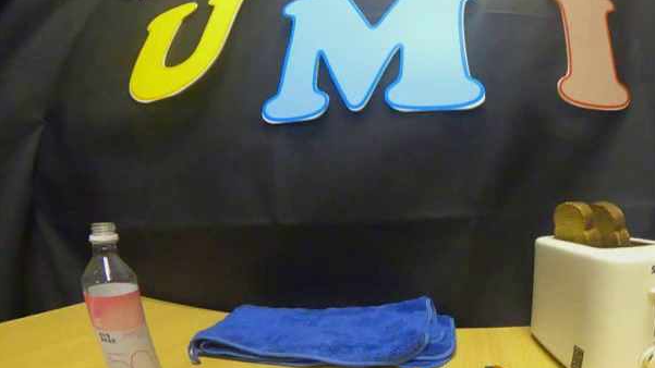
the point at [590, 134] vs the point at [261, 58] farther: The point at [261, 58]
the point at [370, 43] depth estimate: 54 cm
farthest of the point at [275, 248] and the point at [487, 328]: The point at [275, 248]
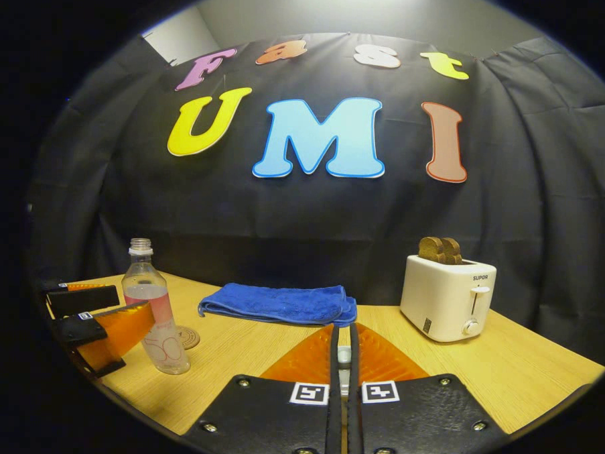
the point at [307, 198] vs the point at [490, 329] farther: The point at [307, 198]
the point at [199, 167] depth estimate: 59 cm
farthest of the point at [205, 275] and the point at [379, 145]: The point at [205, 275]
